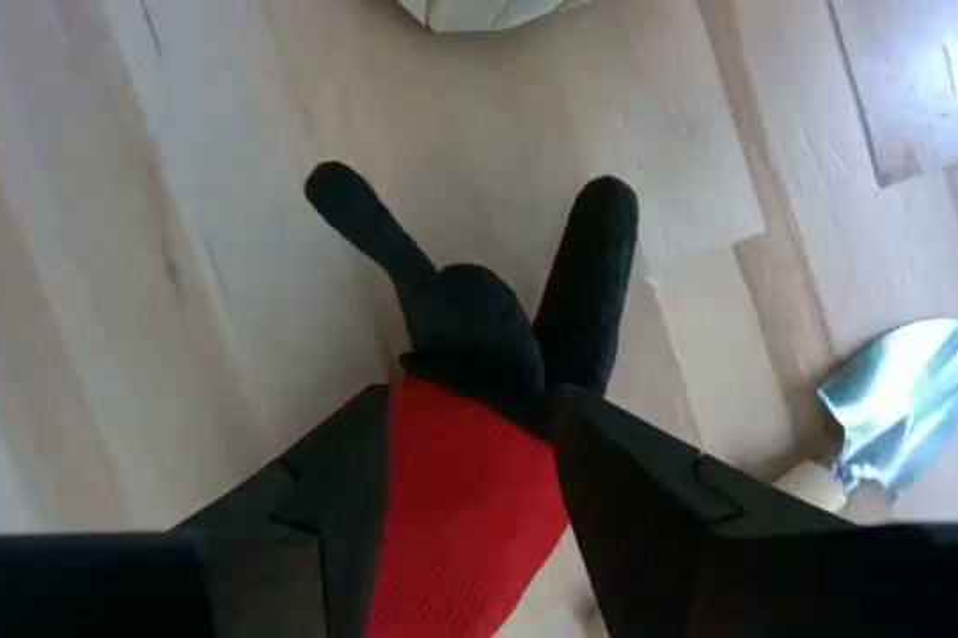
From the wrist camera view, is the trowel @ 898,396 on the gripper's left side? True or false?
false
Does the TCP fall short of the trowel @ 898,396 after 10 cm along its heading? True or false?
false
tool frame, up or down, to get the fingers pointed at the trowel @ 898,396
down
